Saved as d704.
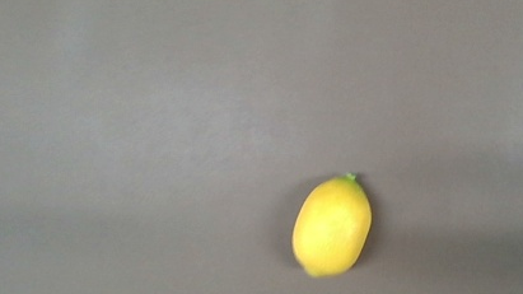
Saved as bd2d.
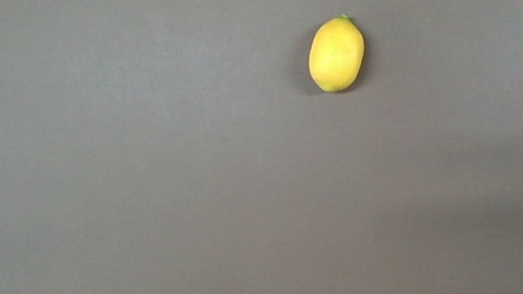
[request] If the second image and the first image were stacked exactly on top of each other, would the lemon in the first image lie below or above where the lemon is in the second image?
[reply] below
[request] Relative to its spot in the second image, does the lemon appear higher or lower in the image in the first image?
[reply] lower
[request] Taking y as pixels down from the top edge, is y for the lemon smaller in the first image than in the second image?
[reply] no
